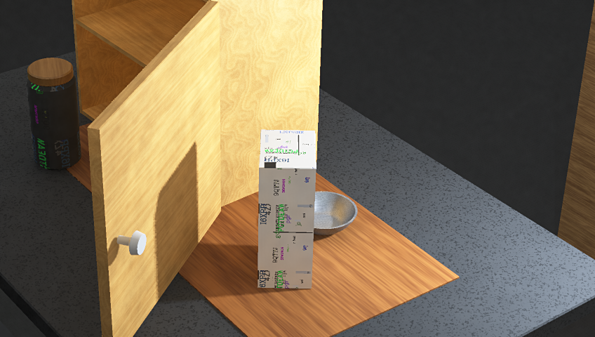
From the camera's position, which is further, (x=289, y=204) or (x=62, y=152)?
(x=62, y=152)

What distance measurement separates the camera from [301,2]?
173.4 centimetres

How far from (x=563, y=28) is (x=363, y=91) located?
0.82m

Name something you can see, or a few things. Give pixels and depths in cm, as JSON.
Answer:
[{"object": "bowl", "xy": [332, 213], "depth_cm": 178.7}, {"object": "jar", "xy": [53, 114], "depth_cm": 181.8}]

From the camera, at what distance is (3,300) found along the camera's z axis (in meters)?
3.02

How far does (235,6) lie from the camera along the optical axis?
1.66 meters

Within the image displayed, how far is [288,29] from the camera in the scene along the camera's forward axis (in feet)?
5.71

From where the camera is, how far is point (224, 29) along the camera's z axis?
5.465 feet

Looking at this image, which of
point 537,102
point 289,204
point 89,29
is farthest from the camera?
point 537,102

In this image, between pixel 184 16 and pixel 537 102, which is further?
pixel 537 102

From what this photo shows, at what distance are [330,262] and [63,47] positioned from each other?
2.58m

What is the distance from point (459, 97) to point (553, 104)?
0.28 m

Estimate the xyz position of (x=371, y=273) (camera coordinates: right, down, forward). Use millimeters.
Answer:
(95, 135, 1681)

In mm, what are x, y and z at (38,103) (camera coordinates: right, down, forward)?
(-358, -90, 1811)

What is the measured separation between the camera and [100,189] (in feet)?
4.58

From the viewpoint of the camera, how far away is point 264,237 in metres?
1.61

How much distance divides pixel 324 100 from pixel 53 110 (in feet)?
1.51

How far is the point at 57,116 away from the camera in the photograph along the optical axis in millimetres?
1822
